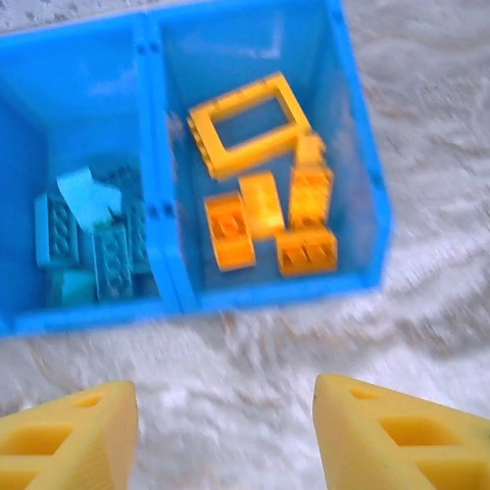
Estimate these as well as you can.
Query: Which side of the fingers is the light blue plastic brick @ <56, 227> on, and how far over?
Result: I'd say 15.2 cm left.
Query: How far must the end effector move forward until its tips are level with the light blue plastic brick @ <56, 227>?
Result: Something like 27.4 cm.
